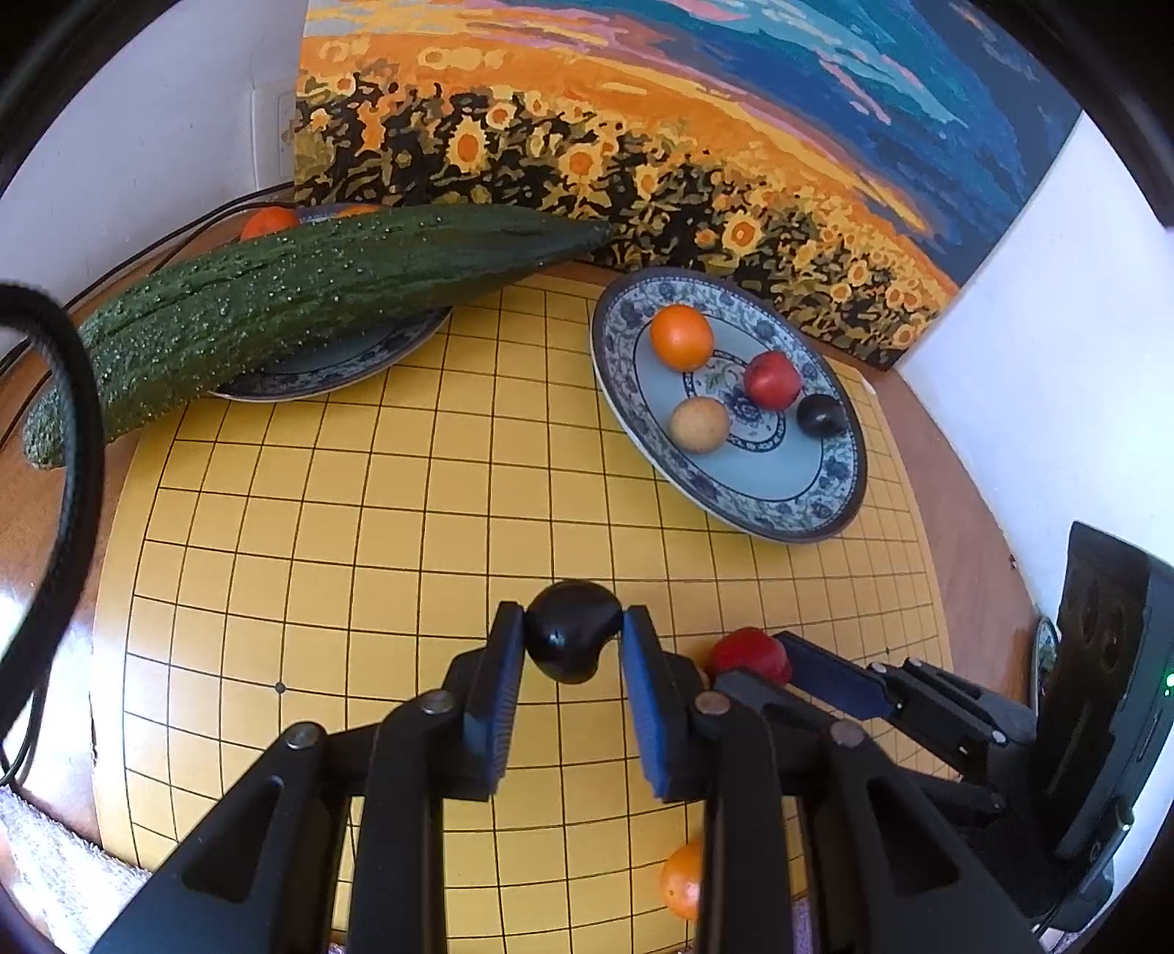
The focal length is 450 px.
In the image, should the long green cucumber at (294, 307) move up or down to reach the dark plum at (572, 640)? down
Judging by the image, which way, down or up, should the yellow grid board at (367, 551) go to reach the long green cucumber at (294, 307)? up
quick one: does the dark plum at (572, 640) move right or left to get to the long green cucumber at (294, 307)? left
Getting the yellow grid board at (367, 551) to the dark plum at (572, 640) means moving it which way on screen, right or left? right
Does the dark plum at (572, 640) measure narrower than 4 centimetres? Yes.
